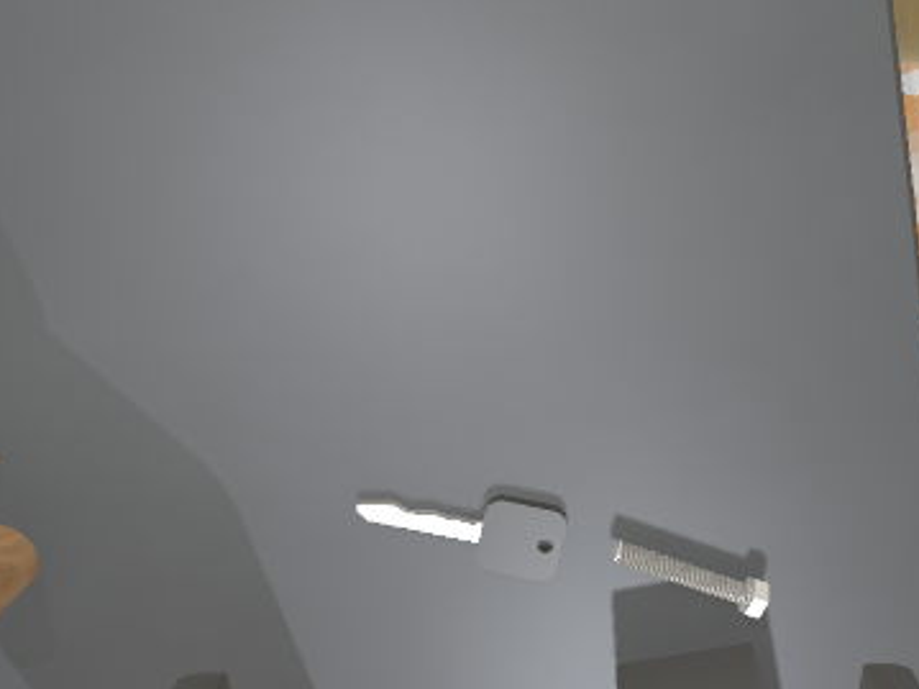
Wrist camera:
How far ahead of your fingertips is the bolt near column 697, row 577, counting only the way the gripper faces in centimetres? About 9.3 cm, forward only.
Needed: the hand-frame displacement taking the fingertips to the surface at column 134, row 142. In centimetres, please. 9.4 cm to the left, 5.0 cm up and 11.5 cm forward, relative to the hand.
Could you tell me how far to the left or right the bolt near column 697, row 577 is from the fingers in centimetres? 3.9 cm to the right, roughly.
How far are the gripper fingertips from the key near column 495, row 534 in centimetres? Looks like 11.2 cm.
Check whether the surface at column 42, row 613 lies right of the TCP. no
